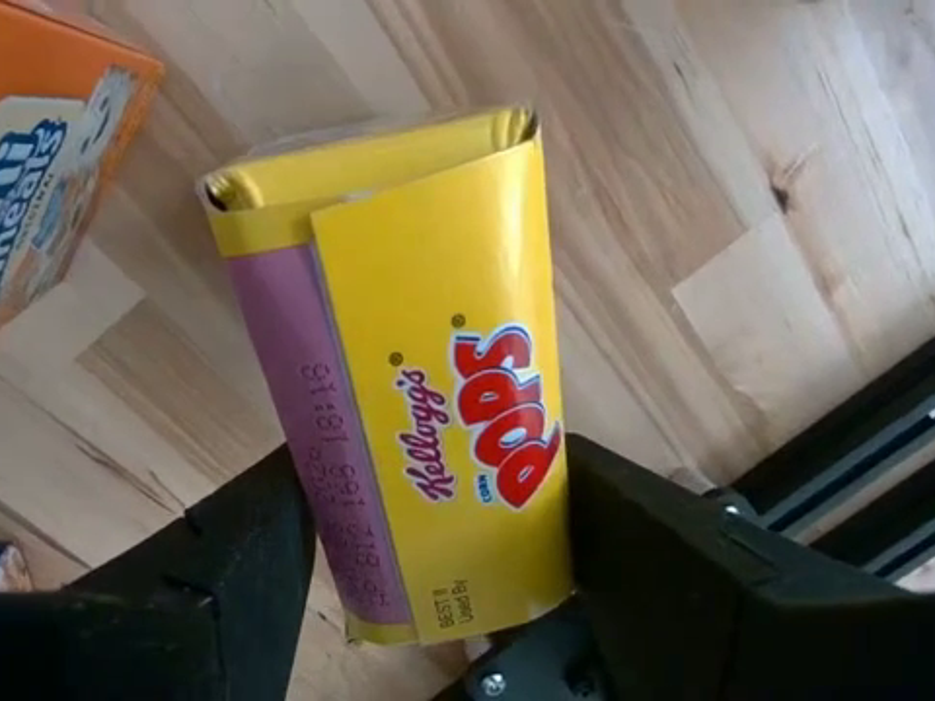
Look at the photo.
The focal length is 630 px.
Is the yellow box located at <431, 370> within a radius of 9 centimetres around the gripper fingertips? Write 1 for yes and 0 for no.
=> 1
